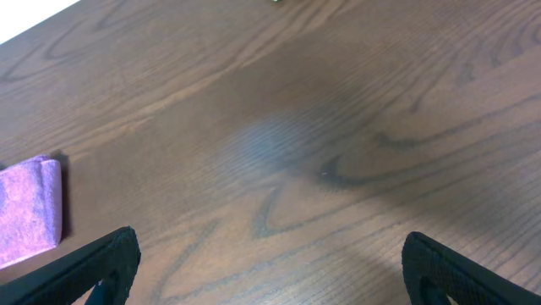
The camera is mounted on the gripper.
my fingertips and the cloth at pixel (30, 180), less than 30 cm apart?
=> No
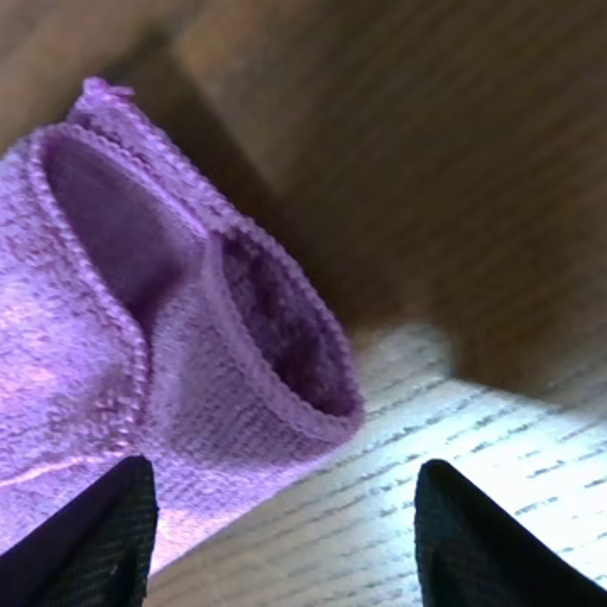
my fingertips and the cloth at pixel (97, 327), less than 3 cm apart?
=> No
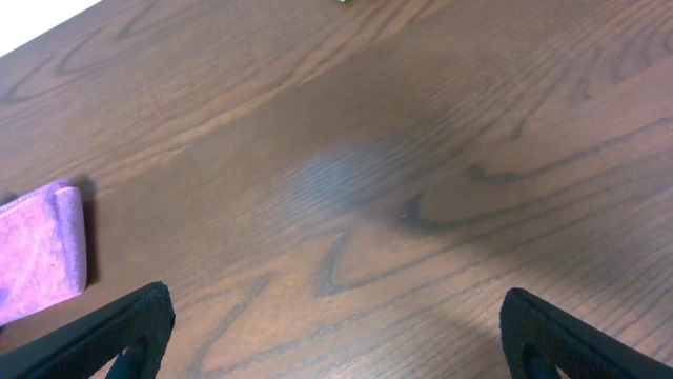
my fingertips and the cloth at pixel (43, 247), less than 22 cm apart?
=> No
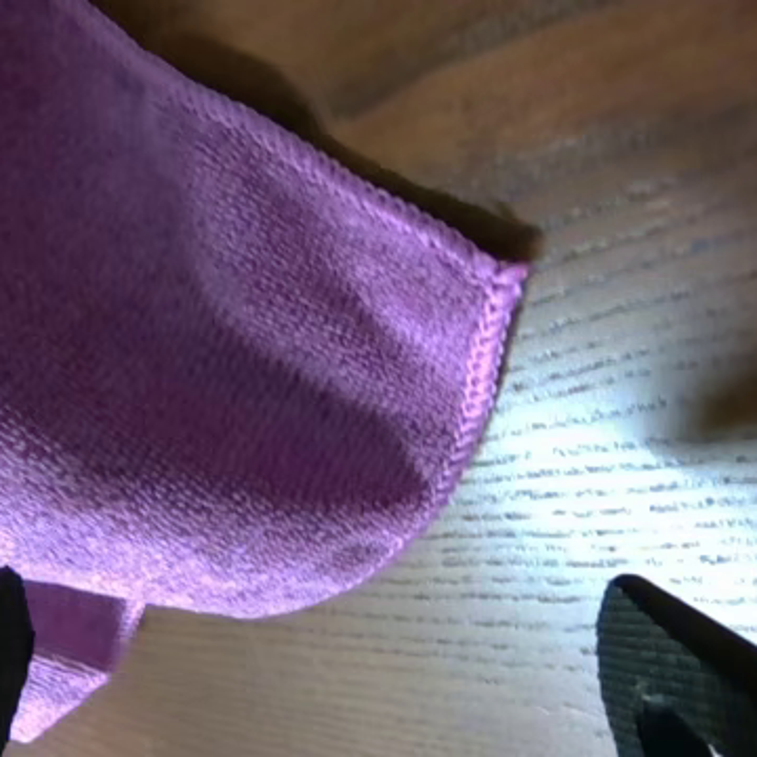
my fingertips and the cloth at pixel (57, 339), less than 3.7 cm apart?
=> No
